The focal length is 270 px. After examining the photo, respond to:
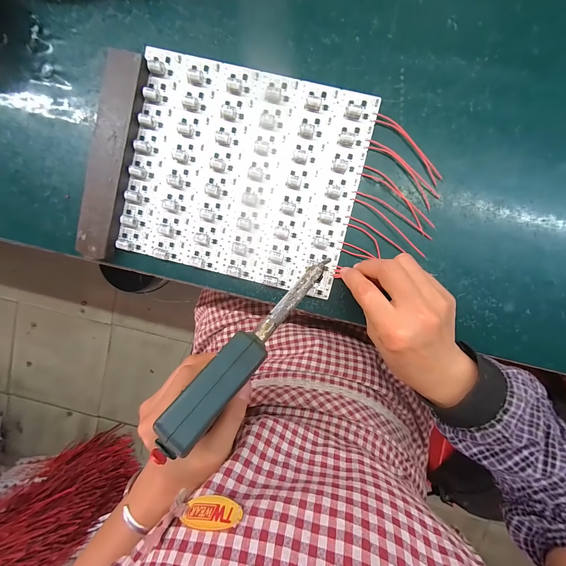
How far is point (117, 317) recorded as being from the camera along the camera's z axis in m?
1.054

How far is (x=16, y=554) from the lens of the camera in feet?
2.904

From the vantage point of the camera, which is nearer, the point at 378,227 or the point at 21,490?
the point at 378,227

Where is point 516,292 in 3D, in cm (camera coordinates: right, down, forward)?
(23.3, 0.9, 26.9)

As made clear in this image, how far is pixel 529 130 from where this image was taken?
0.843 feet

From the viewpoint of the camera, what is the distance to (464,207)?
0.268 m

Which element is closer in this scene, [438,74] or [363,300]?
[363,300]

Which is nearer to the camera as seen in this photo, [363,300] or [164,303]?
[363,300]

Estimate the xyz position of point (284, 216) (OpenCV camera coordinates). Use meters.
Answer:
(0.001, -0.069, 0.278)

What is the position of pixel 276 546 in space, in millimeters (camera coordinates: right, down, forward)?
(-4, 156, 159)

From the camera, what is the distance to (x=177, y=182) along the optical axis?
0.274 meters

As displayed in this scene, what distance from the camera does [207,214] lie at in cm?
27.3

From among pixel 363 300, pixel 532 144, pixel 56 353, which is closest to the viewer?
pixel 363 300

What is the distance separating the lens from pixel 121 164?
0.883ft

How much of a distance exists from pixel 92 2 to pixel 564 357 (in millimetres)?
589

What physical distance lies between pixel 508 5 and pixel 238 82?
26.2cm

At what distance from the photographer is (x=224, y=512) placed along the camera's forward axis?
174 millimetres

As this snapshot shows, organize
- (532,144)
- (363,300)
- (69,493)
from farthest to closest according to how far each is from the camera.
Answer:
(69,493)
(532,144)
(363,300)

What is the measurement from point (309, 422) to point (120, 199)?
0.305m

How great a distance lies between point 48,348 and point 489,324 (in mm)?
1574

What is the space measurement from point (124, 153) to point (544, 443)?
1.519 feet

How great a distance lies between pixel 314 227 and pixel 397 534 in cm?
24.2

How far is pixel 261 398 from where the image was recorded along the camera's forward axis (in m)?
0.304
